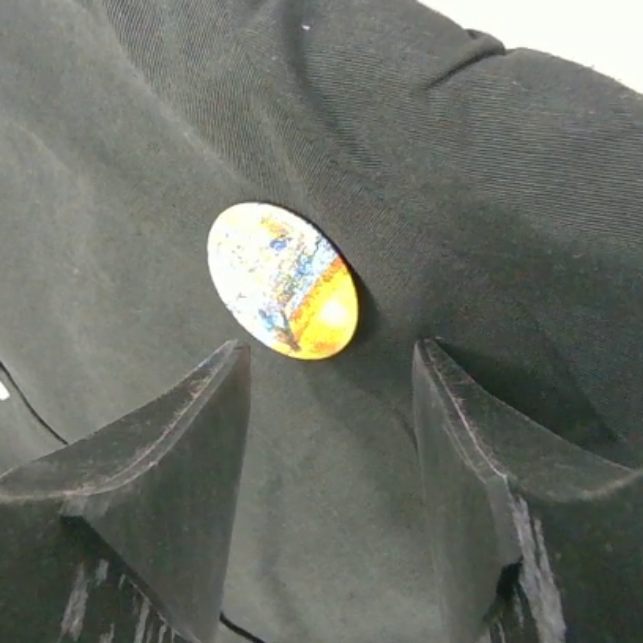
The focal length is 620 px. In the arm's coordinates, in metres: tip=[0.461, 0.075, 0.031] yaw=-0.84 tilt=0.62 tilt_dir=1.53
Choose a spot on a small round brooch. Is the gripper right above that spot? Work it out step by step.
Small round brooch: pixel (284, 281)
Where the gripper would land: (343, 341)
Error right in the picture ≈ -0.017 m
Error up in the picture ≈ 0.013 m
Picture right, in the arm's axes = (cos(yaw), sin(yaw)) = (cos(-0.84), sin(-0.84)) = (0.667, -0.745)
Picture up, in the arm's axes = (-sin(yaw), cos(yaw)) = (0.745, 0.667)
Move = error right × picture right + error up × picture up = -0.017 × (0.667, -0.745) + 0.013 × (0.745, 0.667) = (-0.002, 0.021) m
New position = tip + move = (0.461, 0.075) + (-0.002, 0.021) = (0.459, 0.096) m
Distance to move = √((-0.002)² + 0.021²) = 0.021 m
Lined up (within 0.02 m)? 0.021 ≥ 0.02, so no
